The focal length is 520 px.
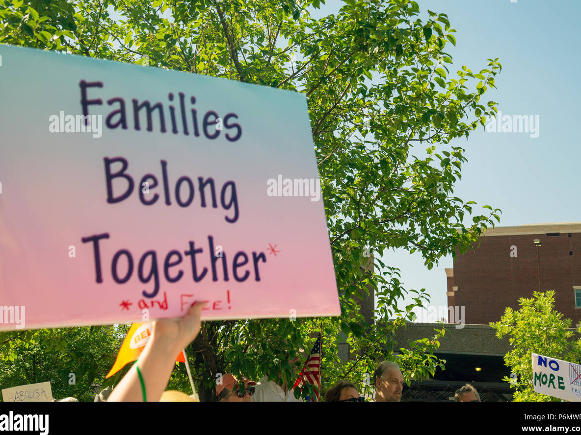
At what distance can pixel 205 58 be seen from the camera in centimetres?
663

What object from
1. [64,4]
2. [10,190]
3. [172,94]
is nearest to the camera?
[10,190]

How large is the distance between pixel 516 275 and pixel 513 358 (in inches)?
994

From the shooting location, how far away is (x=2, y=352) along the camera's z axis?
20.9 feet

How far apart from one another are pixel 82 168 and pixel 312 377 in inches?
183

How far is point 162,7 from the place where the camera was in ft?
20.4

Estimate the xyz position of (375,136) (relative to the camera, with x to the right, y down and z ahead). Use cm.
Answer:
(101, -97, 617)

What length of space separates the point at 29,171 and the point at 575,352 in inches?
1015

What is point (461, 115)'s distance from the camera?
648 centimetres

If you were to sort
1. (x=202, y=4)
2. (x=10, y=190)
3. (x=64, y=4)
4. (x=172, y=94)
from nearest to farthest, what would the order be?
(x=10, y=190) < (x=172, y=94) < (x=64, y=4) < (x=202, y=4)

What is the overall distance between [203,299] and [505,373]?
111ft

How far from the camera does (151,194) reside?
5.88ft

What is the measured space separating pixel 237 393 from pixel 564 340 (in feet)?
71.5

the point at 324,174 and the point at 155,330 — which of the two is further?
the point at 324,174

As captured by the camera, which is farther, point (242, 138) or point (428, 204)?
point (428, 204)

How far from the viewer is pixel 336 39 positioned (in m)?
5.70

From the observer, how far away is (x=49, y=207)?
1613mm

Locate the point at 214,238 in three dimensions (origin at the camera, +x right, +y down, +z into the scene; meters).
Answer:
(-0.27, 0.08, 1.84)

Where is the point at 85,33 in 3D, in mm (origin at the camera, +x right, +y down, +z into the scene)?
(-2411, -2175, 6105)

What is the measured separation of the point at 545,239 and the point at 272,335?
46.0 metres

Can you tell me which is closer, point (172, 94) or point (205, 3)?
point (172, 94)

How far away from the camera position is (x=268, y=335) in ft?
16.8

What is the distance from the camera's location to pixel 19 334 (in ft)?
17.7
